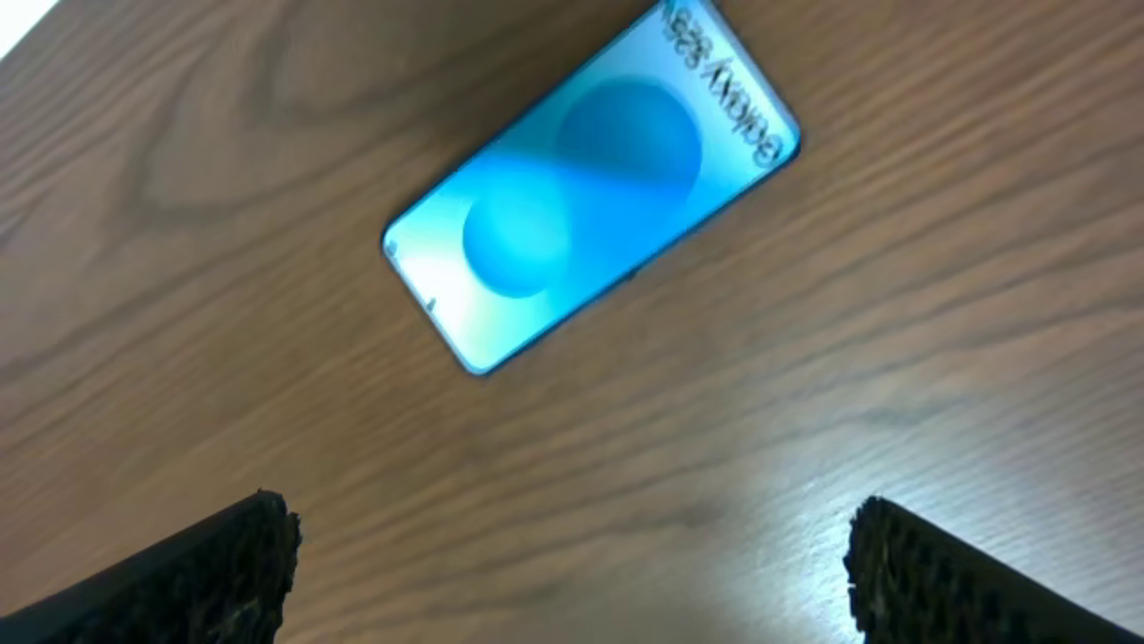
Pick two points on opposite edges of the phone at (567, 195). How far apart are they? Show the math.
True size ≈ 15.2 cm
Edge pixels: (421, 301), (751, 62)
Size in the image = sqrt((751 - 421)^2 + (301 - 62)^2) = 407 px
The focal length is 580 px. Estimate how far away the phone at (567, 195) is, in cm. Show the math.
Depth = focal length * true size / size in the image = 580 * 15.2 / 407 = 21.7 cm
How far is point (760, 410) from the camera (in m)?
0.22
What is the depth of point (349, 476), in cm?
26.5
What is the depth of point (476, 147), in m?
0.23
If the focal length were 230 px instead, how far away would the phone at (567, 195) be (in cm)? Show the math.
Depth = focal length * true size / size in the image = 230 * 15.2 / 407 = 8.6 cm
